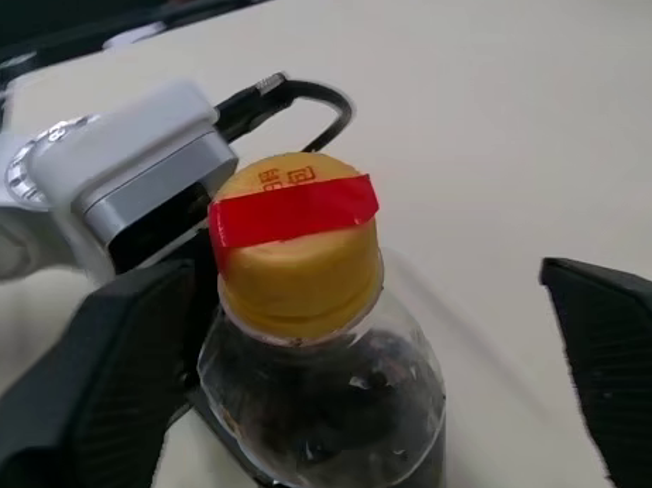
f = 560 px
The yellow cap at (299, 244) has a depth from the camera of 8.9 centimeters.
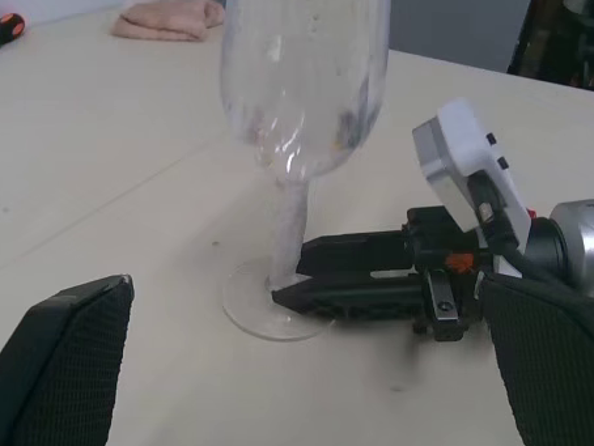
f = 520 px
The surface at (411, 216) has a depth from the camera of 27.6 centimeters.
